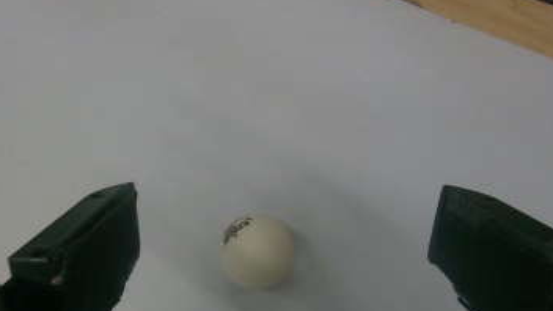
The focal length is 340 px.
The real width of the white table tennis ball is roughly 3.7 centimeters.
Looking through the camera, the white table tennis ball is about 17.2 centimeters away.
